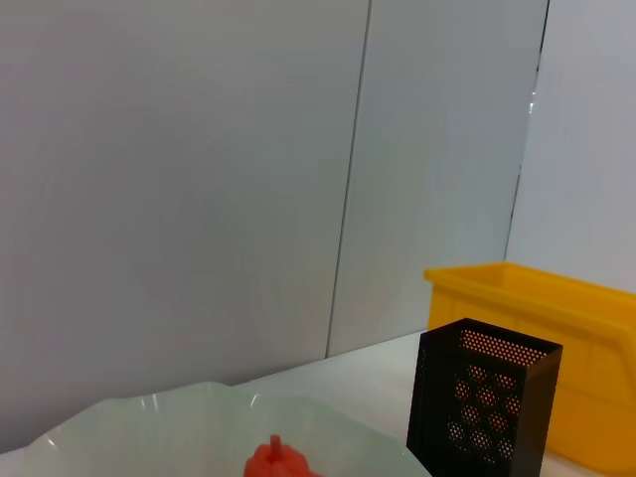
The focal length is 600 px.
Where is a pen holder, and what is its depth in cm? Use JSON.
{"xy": [482, 413], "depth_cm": 37.9}
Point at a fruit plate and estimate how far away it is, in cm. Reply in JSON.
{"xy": [149, 426], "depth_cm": 37.4}
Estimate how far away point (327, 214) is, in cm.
60.9
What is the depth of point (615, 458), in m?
0.45
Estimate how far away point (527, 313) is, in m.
0.49
